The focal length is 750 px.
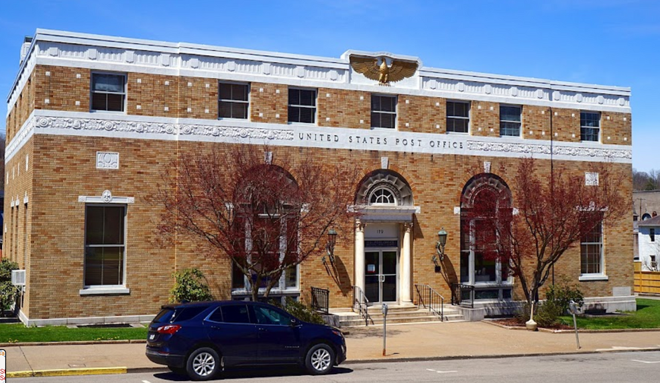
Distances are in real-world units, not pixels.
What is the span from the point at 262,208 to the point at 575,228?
36.6 feet

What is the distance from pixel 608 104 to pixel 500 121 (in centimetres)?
551

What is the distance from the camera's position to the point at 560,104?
1203 inches

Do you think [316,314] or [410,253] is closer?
[316,314]

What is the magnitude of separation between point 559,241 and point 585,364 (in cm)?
756

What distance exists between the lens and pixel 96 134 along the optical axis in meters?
23.3

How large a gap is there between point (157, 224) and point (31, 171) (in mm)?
4113

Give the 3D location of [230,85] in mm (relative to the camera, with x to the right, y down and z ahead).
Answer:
(-3376, -3592, 25438)

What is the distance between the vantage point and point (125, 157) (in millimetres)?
23688

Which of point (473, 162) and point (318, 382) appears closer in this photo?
point (318, 382)

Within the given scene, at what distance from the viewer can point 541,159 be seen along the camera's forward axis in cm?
2994

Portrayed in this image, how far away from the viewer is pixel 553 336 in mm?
24281

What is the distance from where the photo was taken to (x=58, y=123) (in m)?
22.9

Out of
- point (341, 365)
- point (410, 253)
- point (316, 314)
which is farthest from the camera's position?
point (410, 253)

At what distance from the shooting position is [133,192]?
23.8 meters

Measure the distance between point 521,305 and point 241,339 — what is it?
16.3 metres

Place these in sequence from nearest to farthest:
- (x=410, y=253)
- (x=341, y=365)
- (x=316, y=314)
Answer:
(x=341, y=365), (x=316, y=314), (x=410, y=253)

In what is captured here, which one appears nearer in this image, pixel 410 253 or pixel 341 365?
pixel 341 365

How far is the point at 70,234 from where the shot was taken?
75.4 feet

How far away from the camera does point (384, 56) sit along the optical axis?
90.2ft

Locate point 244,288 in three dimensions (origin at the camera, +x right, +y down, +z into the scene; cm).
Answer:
(-288, 325, 2527)

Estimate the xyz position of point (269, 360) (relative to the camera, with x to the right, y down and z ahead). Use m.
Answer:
(-1.28, 3.57, 15.84)

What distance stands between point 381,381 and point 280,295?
10.5 meters
